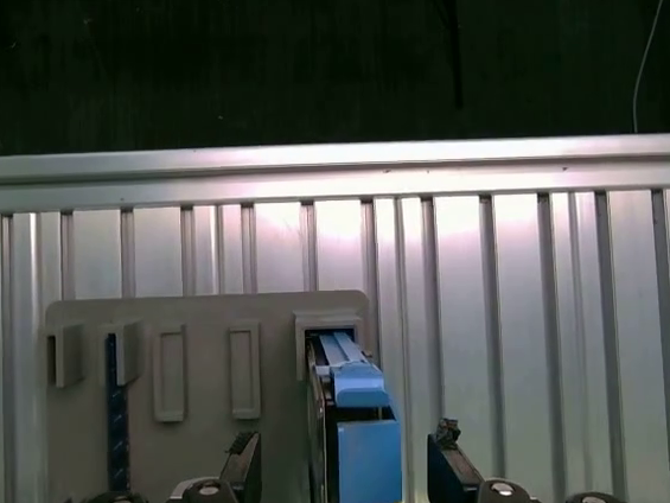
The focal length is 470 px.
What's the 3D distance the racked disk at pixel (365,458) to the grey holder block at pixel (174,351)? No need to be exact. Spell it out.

Seventeen centimetres

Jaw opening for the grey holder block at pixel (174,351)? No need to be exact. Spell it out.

Two centimetres

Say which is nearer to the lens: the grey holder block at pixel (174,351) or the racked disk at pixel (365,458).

The racked disk

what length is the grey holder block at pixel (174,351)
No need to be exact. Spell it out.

Five centimetres

